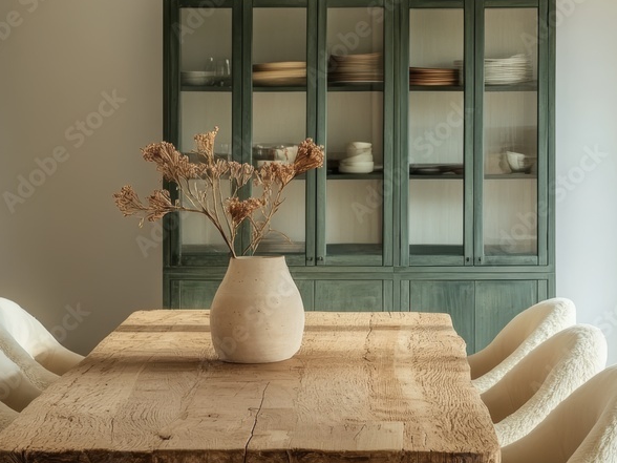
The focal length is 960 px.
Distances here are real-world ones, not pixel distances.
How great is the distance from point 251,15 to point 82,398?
2.49 meters

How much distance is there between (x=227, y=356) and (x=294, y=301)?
0.69 ft

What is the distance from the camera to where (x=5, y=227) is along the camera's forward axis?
15.1 feet

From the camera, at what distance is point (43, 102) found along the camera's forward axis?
455 cm

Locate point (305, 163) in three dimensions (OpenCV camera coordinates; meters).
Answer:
(-0.01, -0.16, 2.24)

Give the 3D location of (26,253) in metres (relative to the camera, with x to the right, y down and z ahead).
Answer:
(-1.35, 0.11, 4.60)

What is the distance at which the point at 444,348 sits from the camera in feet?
8.54

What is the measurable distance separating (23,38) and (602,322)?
10.1ft

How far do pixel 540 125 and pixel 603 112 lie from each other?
1.98ft

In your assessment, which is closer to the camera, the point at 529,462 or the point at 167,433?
the point at 167,433

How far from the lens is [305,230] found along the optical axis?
165 inches

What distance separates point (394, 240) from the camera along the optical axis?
164 inches

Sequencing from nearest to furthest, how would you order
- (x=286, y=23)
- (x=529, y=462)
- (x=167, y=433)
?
1. (x=167, y=433)
2. (x=529, y=462)
3. (x=286, y=23)

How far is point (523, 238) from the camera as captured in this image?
4211 mm

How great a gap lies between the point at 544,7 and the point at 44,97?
2332 mm

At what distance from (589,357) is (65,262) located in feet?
9.31

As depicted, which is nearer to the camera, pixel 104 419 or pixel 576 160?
pixel 104 419

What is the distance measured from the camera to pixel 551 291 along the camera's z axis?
4183mm

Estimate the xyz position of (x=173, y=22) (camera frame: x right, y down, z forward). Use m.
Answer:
(-0.58, -0.89, 4.09)

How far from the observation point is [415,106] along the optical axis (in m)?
4.19

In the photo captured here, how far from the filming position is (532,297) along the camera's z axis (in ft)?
13.8

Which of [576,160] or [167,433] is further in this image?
[576,160]

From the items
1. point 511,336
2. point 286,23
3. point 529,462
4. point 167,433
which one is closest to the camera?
point 167,433
